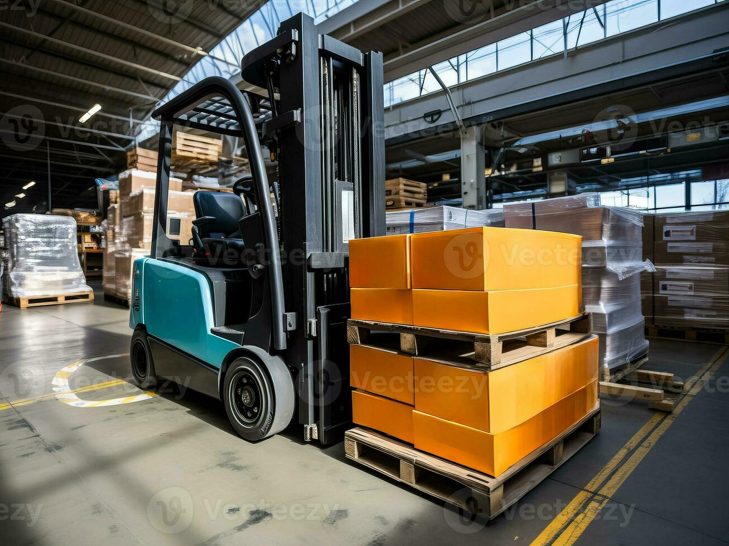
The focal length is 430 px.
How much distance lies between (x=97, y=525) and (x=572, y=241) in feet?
10.1

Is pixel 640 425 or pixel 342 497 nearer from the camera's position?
pixel 342 497

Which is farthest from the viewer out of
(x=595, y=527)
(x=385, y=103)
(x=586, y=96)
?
(x=385, y=103)

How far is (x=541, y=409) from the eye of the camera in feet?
7.40

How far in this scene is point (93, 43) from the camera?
11308 mm

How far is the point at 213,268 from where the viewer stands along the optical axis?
3.45 m

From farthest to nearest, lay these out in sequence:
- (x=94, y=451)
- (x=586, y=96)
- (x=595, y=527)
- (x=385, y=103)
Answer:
(x=385, y=103)
(x=586, y=96)
(x=94, y=451)
(x=595, y=527)

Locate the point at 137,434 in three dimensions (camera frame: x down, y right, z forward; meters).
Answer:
(1.12, -1.58, 2.93)

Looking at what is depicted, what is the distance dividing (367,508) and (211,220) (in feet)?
8.67

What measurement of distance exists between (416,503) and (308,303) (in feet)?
4.09

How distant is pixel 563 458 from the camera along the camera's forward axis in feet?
8.05

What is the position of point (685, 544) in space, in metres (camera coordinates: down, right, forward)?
(1.12, 1.32, 1.78)

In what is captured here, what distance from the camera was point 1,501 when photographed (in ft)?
6.93

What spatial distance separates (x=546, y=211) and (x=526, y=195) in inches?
695

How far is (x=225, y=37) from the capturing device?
445 inches

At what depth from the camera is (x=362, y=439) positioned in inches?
95.2

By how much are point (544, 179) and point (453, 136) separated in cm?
639

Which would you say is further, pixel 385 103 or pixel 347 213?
pixel 385 103

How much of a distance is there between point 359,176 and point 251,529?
2.23 m

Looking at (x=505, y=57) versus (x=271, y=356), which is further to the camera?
(x=505, y=57)

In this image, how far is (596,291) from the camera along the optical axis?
13.8 feet

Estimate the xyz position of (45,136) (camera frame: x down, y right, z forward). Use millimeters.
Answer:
(-5620, -13100, 17266)

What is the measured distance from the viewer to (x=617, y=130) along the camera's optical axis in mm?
11396
